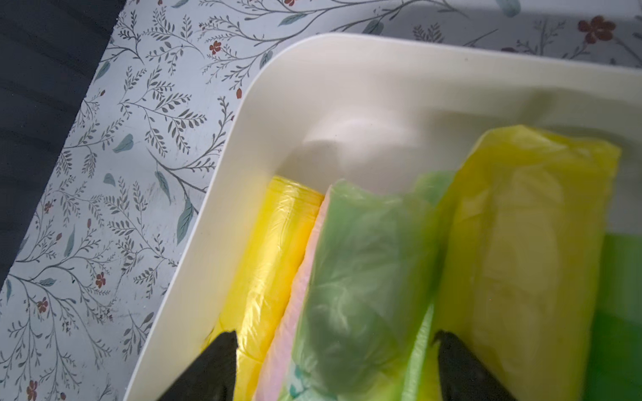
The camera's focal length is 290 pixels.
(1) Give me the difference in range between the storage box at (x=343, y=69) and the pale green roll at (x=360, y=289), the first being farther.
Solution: That's about 2.3in.
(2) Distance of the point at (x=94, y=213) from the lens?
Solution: Somewhere near 12.7in.
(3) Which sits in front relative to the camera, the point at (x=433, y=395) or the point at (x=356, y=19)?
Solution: The point at (x=433, y=395) is the nearer one.
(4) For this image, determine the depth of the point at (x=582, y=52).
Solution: 6.4in, roughly.
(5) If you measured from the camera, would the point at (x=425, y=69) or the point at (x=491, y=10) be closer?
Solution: The point at (x=425, y=69) is the nearer one.
